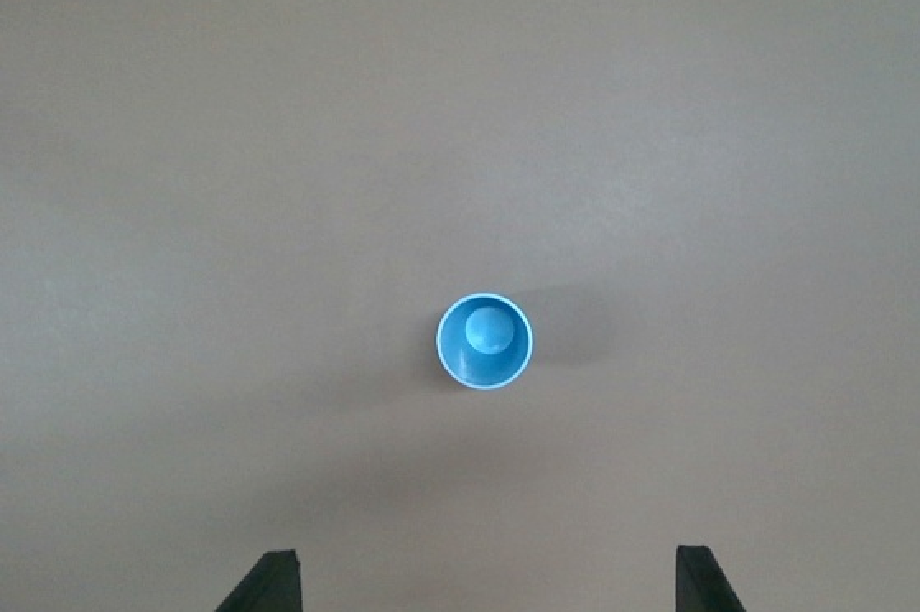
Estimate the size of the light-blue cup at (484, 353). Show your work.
Actual size ~ 8.9 cm
Endpoints: (484, 293), (484, 389)
Apparent size = 389 - 293 = 96 px
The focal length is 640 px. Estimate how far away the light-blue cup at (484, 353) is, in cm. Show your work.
Distance = focal length * actual size / apparent size = 640 * 8.9 / 96 = 59.3 cm
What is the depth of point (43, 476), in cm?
63.5
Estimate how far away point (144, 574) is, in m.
0.642
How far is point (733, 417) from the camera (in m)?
0.631
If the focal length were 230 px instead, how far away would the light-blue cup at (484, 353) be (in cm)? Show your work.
Distance = focal length * actual size / apparent size = 230 * 8.9 / 96 = 21.3 cm
